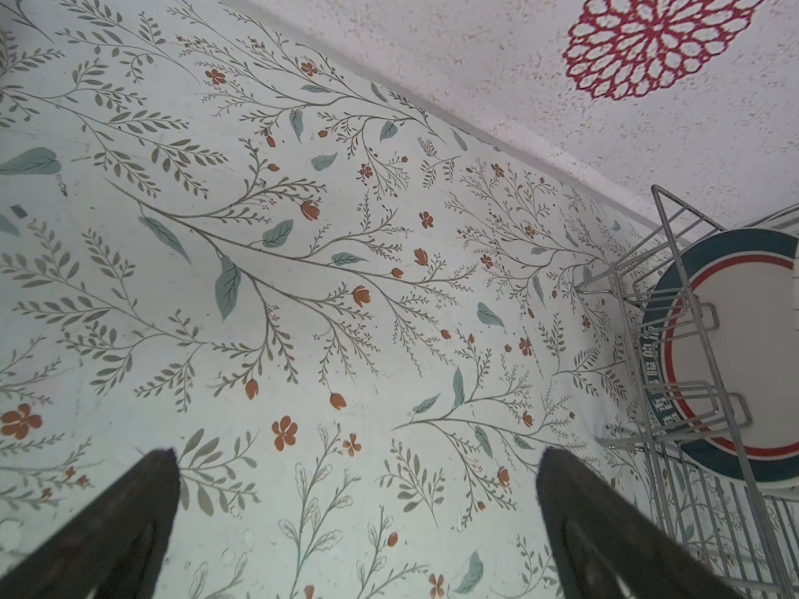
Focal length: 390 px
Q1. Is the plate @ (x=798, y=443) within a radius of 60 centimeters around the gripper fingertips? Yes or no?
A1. Yes.

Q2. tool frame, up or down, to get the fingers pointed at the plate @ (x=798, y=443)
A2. Down.

